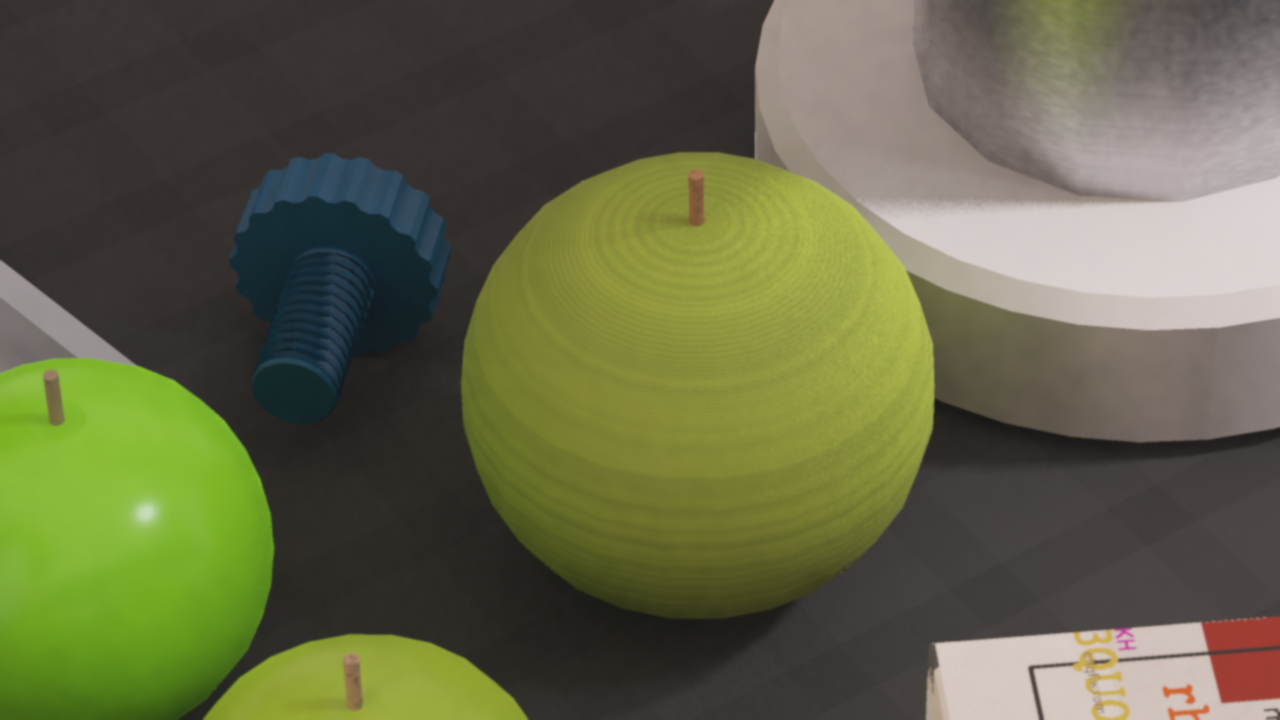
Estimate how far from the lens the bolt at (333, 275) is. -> Roughly 0.811 m.
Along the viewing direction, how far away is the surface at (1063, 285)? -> Roughly 0.793 m.
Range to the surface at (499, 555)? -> Roughly 0.796 m.
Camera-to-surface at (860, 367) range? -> Roughly 0.743 m.
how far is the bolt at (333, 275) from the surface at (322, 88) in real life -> Roughly 0.089 m.
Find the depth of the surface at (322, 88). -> Roughly 0.890 m.
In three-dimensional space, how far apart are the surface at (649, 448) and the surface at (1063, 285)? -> Roughly 0.096 m.
